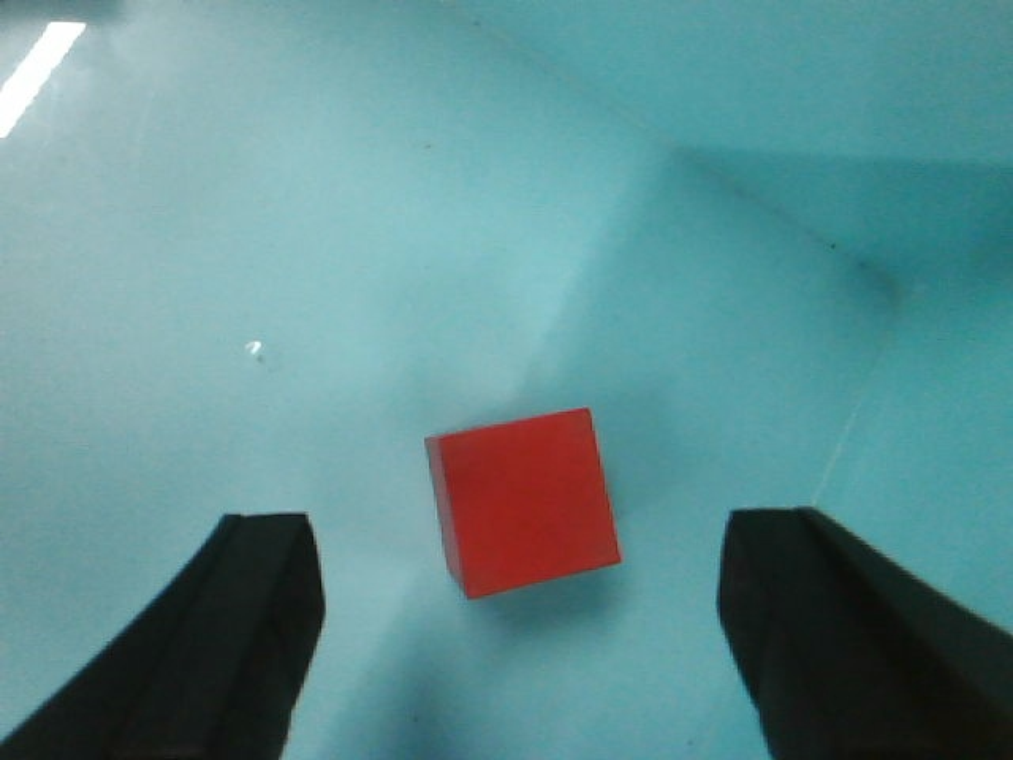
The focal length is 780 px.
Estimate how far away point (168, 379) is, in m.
0.197
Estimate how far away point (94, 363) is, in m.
0.194
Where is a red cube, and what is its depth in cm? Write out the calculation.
Position in the image: (523, 497)
Endpoints: (506, 423), (538, 582)
Apparent size = √((538 - 506)² + (582 - 423)²) = 162 px
Real size ≈ 3.6 cm
Distance from the camera = focal length × real size / apparent size = 780 × 3.6 / 162 = 17.3 cm
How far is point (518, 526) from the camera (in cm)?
17.5
